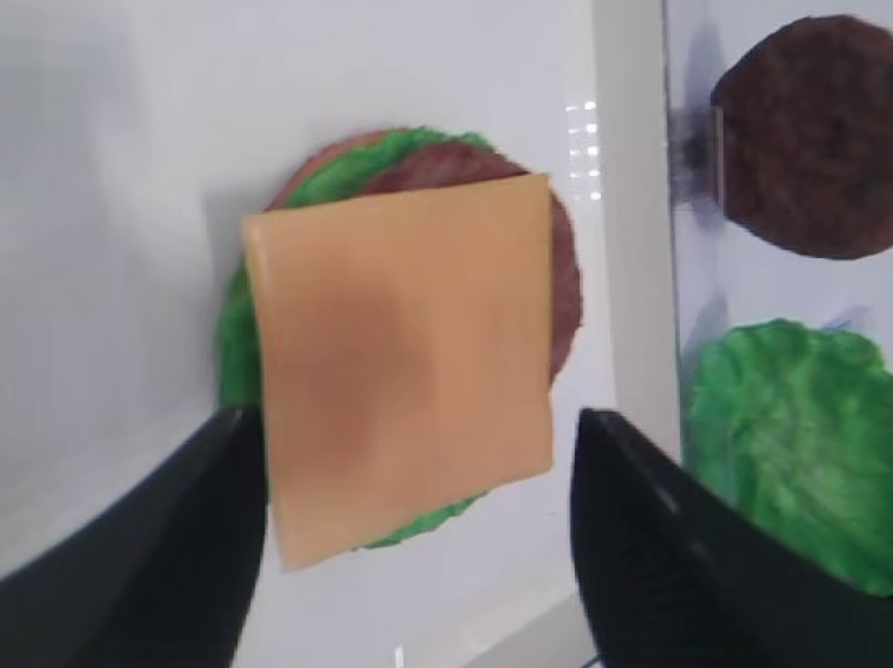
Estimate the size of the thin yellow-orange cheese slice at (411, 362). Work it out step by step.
True size: about 8.3 cm
Edge pixels: (394, 194), (427, 510)
Apparent size = sqrt((427 - 394)^2 + (510 - 194)^2) = 318 px
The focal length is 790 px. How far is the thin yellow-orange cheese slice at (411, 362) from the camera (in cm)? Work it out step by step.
Depth = focal length * true size / apparent size = 790 * 8.3 / 318 = 20.6 cm
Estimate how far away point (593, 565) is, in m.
0.11
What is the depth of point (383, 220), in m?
0.19
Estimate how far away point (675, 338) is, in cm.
30.8
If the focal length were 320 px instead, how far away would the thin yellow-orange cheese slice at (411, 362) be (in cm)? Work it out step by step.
Depth = focal length * true size / apparent size = 320 * 8.3 / 318 = 8.4 cm
